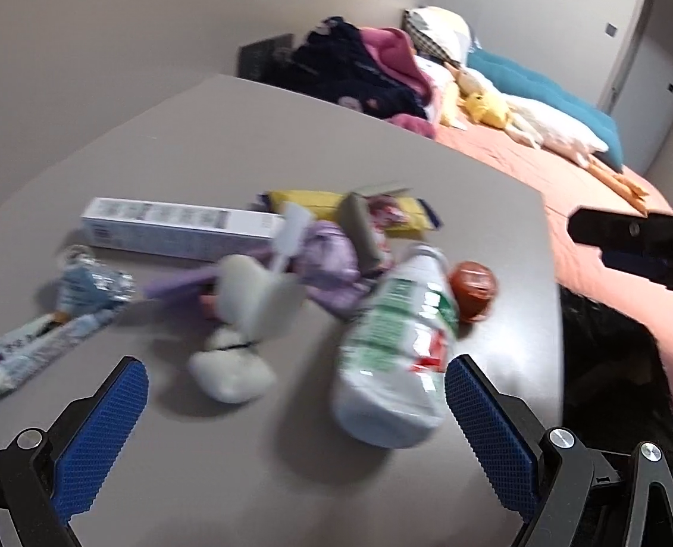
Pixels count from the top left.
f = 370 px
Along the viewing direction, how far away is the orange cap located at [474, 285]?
23.7 centimetres.
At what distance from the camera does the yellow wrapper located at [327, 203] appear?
28.0 centimetres.
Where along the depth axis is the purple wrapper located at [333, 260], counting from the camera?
17.5 centimetres.
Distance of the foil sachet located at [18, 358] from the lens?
14.5 centimetres.
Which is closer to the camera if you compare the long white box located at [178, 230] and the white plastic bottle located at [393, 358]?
The white plastic bottle.
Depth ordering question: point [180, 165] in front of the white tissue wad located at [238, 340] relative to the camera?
No.
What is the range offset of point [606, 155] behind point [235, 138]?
104.4 centimetres.
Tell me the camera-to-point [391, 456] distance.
18.2 centimetres.
